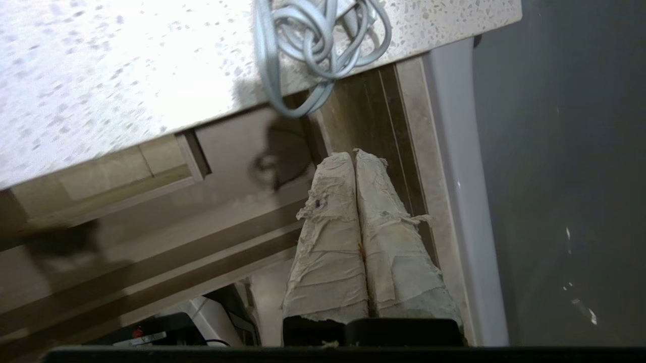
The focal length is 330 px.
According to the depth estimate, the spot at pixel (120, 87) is 7.9 inches from the camera.
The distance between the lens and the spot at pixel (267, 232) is 32.3 inches.
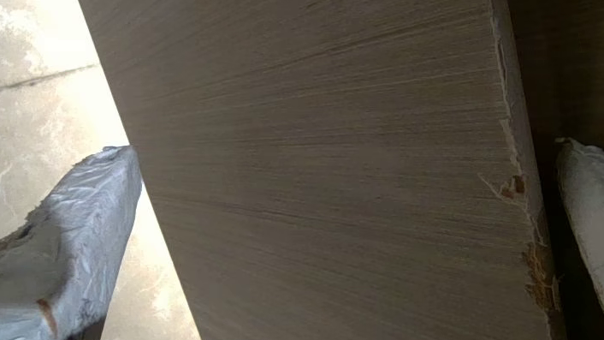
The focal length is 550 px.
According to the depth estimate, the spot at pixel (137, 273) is 21.2 inches from the camera.
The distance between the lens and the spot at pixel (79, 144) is 20.0 inches.
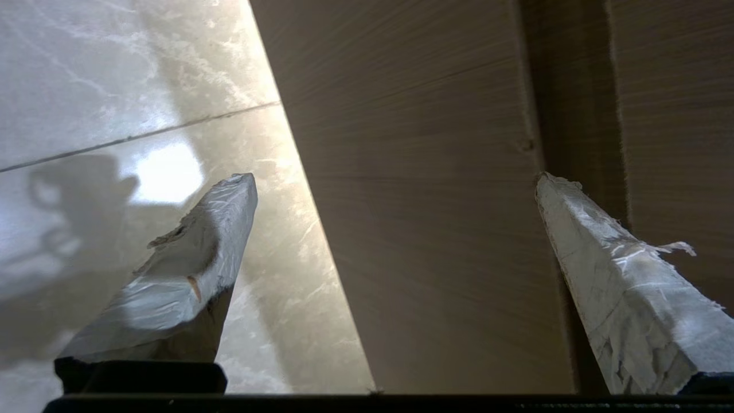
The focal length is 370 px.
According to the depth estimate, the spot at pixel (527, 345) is 7.4 inches from the camera.
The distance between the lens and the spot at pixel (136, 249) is 18.7 inches.
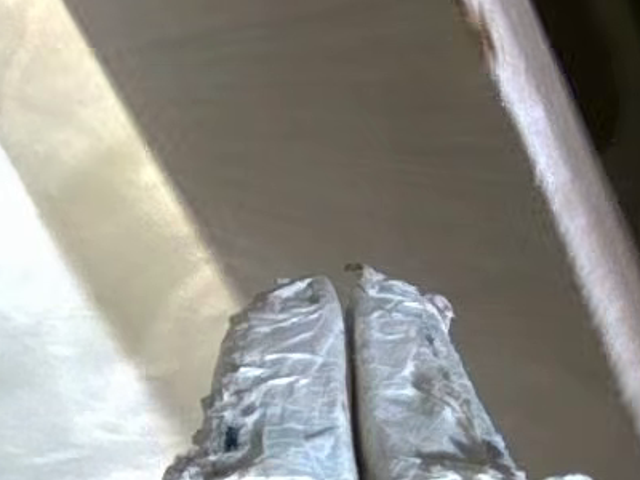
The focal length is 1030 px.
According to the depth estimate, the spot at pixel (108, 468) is 24.5 inches from the camera.
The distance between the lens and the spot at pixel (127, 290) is 24.4 inches.
